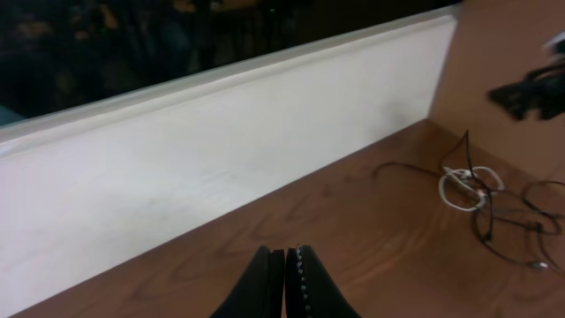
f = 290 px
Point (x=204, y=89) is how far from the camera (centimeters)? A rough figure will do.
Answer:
Roughly 56 cm from the viewpoint.
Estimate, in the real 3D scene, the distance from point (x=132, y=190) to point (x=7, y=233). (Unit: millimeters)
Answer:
Somewhere around 209 mm.
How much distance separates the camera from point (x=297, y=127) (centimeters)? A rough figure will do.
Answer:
Point (x=297, y=127) sits about 75 cm away.
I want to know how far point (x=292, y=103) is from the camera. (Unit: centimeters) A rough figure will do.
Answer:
Somewhere near 70 cm.
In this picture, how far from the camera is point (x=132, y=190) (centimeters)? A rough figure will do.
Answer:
Somewhere near 59 cm.
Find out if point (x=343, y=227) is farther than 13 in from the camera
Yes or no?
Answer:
Yes.
